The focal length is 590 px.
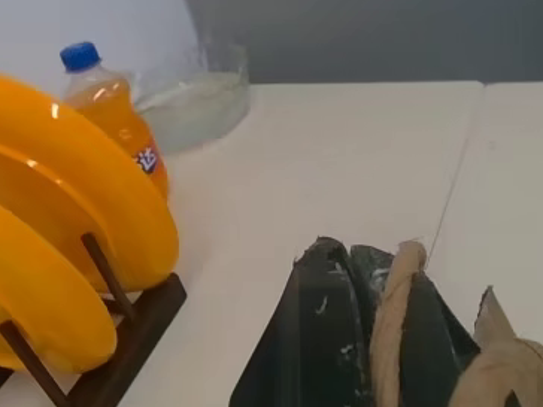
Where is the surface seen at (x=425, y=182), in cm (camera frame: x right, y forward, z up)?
(12.9, 48.9, 1.7)

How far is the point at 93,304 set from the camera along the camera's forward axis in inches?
12.32

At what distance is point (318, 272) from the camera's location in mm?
78

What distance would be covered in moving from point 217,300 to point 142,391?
0.282ft

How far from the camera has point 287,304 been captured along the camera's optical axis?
7.3 cm

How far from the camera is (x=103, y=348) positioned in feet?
1.123

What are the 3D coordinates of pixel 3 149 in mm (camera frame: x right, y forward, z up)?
(-147, 330, 29)

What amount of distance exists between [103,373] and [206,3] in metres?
0.595

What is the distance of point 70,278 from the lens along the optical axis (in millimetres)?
296

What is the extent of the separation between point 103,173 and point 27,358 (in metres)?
0.110

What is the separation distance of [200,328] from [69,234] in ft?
0.356

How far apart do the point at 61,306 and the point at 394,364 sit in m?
0.269

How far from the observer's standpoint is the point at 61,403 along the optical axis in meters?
0.345

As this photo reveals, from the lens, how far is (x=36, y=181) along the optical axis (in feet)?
1.120

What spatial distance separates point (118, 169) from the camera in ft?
1.087

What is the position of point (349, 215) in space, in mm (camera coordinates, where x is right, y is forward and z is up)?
(64, 477, -10)

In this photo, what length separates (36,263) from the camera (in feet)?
0.932

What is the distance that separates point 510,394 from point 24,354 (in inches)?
12.41
